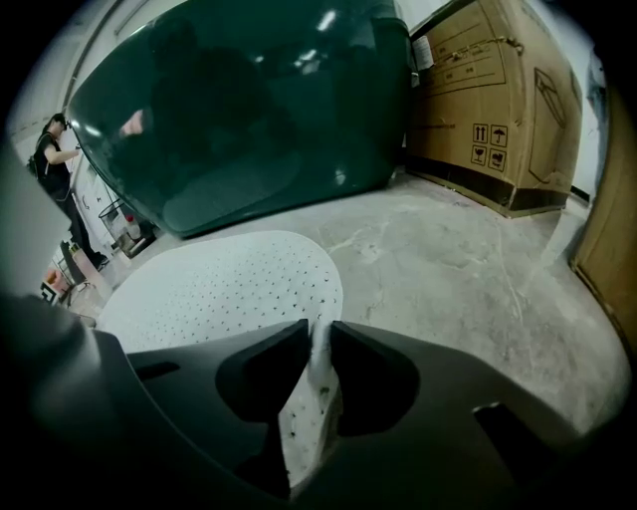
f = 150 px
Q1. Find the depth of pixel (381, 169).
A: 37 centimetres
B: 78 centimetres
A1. A

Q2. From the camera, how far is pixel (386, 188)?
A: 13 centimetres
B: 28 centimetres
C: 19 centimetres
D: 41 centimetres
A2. D

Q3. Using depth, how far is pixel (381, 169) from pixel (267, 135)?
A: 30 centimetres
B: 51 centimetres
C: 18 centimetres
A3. A

